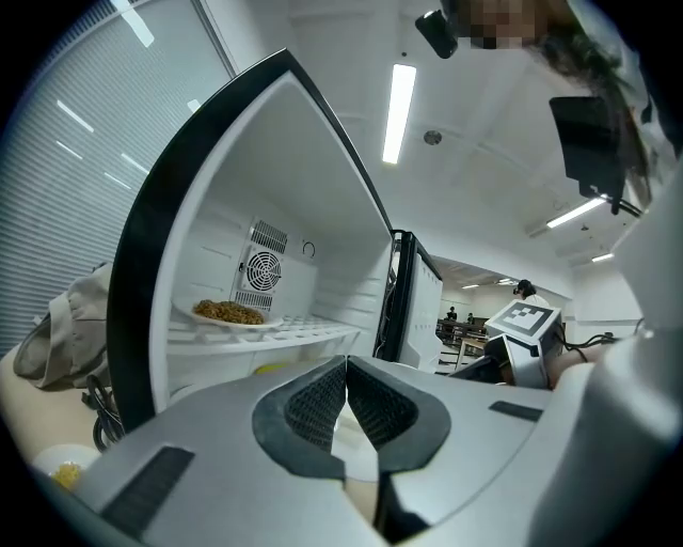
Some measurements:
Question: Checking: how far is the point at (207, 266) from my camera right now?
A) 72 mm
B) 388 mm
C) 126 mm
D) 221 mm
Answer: D) 221 mm

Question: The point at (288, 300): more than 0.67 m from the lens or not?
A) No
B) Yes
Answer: A) No

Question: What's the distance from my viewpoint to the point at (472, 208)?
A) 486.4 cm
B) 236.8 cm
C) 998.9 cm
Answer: B) 236.8 cm

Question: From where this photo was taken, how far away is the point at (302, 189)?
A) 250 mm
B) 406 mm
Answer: A) 250 mm

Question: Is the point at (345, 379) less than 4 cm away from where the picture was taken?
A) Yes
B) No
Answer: B) No

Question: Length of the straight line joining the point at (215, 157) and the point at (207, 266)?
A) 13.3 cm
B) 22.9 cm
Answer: B) 22.9 cm

